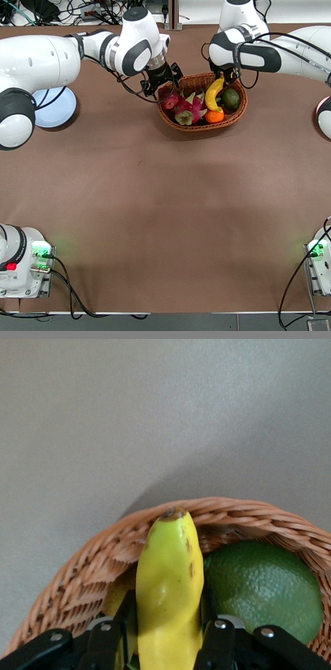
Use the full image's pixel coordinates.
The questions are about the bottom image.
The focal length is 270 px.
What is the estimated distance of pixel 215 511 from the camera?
0.16 metres

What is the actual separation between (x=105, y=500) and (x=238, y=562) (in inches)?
4.78

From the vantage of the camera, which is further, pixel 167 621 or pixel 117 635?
pixel 167 621

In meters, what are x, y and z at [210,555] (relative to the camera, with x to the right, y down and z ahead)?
(0.031, 0.034, 0.180)

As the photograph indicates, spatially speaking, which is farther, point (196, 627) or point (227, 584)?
point (227, 584)

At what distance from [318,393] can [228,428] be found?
0.264 ft

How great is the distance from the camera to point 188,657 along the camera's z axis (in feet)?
0.46

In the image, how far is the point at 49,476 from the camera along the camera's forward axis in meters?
0.23

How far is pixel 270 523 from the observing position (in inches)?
6.20

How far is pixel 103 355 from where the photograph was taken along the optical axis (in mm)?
211

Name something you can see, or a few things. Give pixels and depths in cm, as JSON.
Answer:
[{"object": "yellow banana", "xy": [168, 573], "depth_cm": 13.8}]

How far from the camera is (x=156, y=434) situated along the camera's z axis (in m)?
0.22

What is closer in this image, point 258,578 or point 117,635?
point 117,635

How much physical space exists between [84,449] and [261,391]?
152 mm

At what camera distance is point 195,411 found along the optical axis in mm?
215

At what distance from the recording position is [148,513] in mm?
161

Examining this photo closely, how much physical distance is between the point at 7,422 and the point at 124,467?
98 mm

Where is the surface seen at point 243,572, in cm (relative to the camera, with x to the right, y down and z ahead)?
(4.9, 4.2, 16.1)
